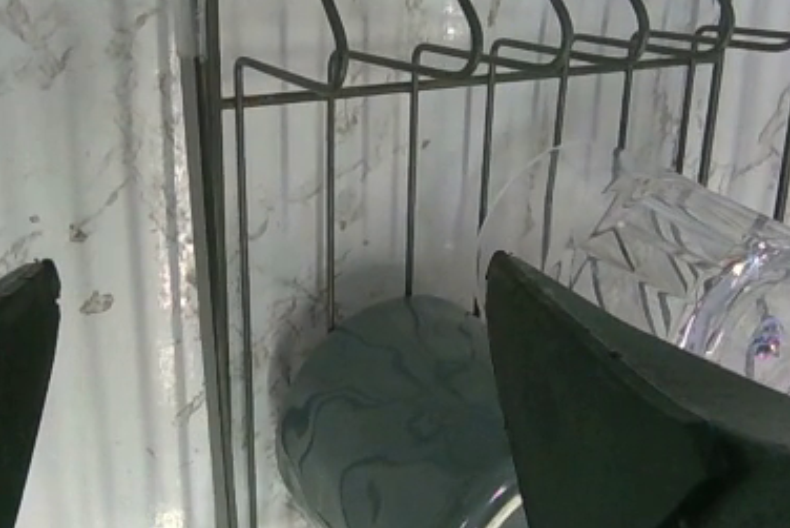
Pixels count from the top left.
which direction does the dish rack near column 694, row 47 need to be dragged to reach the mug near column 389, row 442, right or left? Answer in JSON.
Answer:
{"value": "left"}
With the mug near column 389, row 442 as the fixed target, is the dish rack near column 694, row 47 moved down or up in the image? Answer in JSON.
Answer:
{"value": "down"}
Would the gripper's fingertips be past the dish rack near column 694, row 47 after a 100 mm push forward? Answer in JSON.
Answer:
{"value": false}
